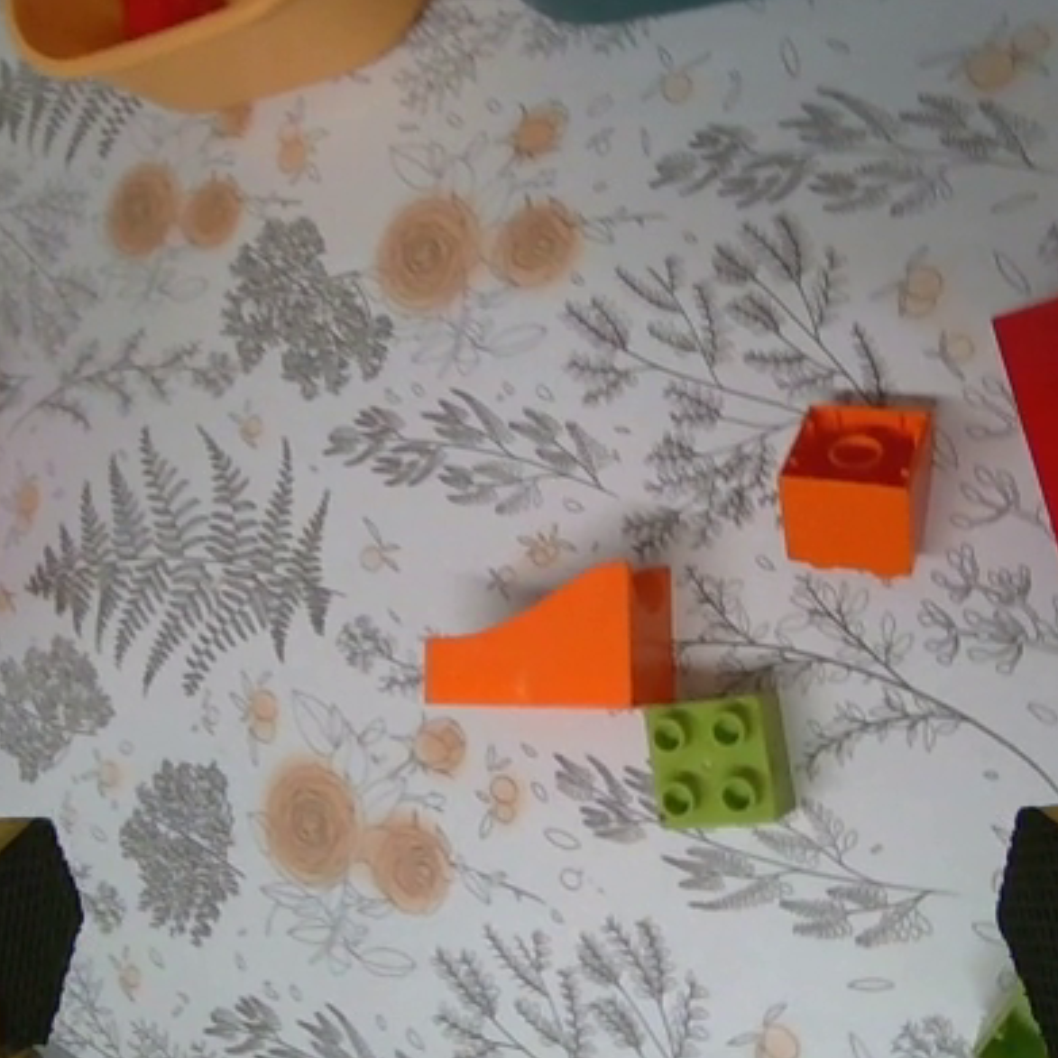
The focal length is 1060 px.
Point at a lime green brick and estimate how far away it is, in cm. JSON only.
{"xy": [723, 756], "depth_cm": 26.9}
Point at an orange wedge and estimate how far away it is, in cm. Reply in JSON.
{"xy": [550, 642], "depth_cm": 28.3}
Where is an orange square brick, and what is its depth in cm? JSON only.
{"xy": [853, 485], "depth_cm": 25.1}
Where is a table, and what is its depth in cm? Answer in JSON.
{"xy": [331, 217], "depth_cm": 38.2}
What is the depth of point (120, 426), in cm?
42.0
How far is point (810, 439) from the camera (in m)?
0.271
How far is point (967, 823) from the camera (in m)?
0.258
